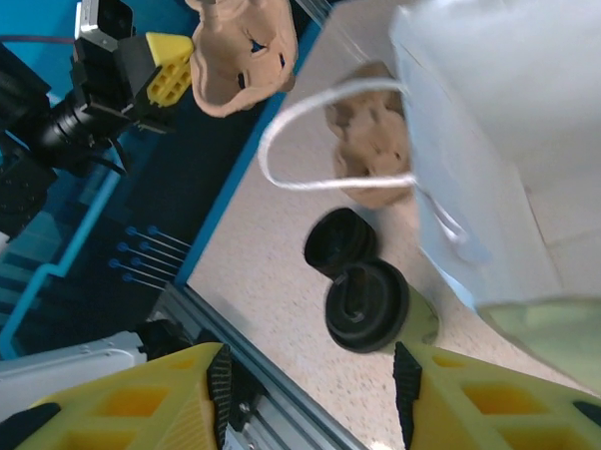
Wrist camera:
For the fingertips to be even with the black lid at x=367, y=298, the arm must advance 21.2 cm.
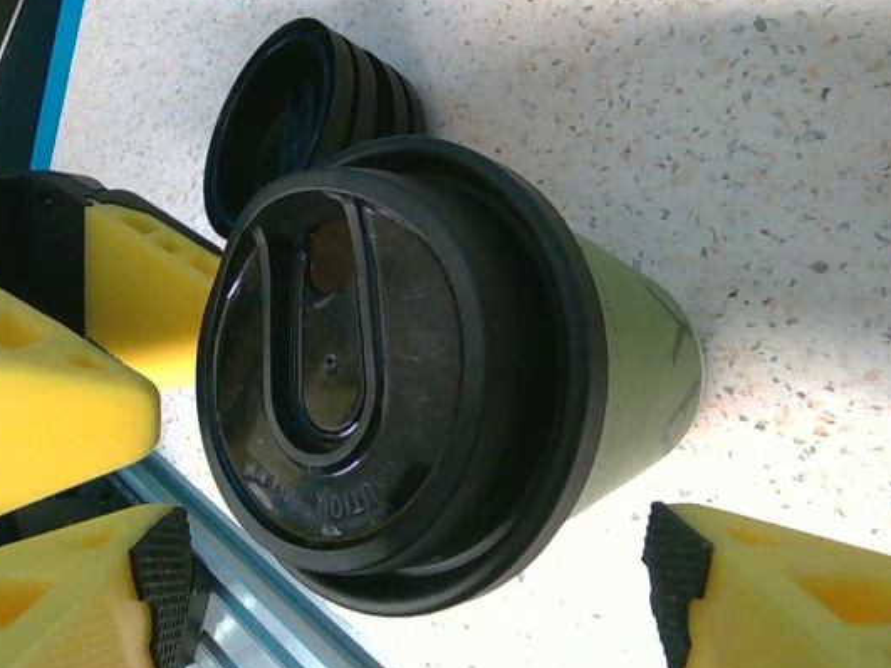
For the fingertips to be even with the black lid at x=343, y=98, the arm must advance 16.4 cm.
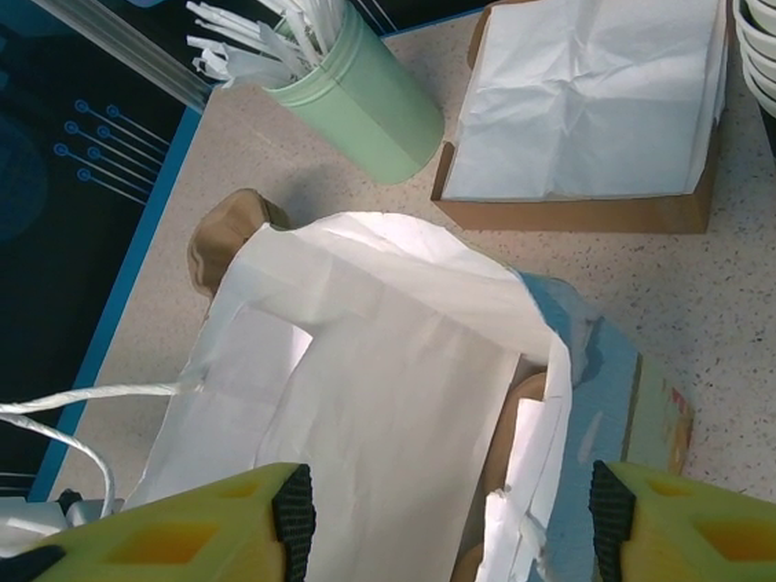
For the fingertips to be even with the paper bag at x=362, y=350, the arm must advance 14.7 cm.
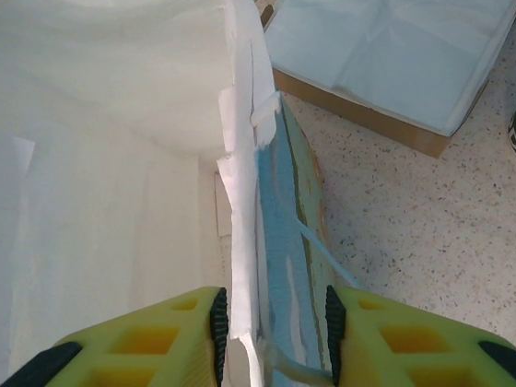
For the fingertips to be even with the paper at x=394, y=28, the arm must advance 28.4 cm.
